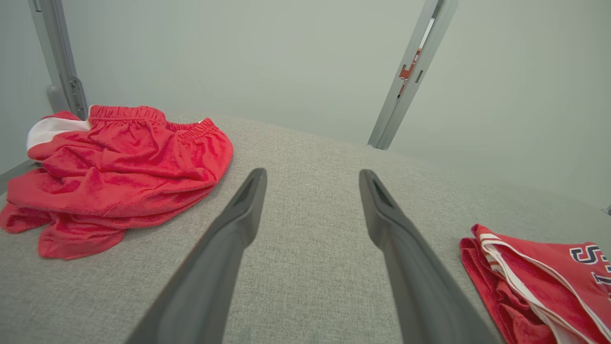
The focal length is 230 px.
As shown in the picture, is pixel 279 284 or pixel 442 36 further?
pixel 442 36

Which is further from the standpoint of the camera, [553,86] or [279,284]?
[553,86]

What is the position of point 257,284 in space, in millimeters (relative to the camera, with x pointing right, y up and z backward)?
(-38, -97, -186)

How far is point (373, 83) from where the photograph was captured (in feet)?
2.204

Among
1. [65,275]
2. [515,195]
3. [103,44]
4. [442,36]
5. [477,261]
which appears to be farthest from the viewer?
[103,44]

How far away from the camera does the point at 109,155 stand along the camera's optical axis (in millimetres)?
205

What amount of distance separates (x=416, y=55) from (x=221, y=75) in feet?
1.814

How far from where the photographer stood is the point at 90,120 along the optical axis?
0.778 feet

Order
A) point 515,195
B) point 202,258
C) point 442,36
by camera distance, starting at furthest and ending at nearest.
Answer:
point 442,36 → point 515,195 → point 202,258

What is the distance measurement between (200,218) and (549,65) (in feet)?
3.036

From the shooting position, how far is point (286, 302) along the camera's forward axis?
0.180m

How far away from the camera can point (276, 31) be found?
61.6cm

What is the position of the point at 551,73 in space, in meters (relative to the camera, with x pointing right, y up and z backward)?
(0.693, 0.255, -0.615)

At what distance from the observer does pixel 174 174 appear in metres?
0.220

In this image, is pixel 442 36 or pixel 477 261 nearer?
pixel 477 261

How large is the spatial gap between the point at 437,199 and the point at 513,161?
66.5cm

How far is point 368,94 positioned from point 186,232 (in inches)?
24.58

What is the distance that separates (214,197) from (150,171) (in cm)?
6.6

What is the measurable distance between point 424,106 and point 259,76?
1.639 ft

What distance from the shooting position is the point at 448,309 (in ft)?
0.177

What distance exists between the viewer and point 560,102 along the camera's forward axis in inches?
25.63

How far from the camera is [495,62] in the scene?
0.616m

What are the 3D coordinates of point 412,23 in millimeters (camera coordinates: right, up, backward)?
(279, 364, -588)
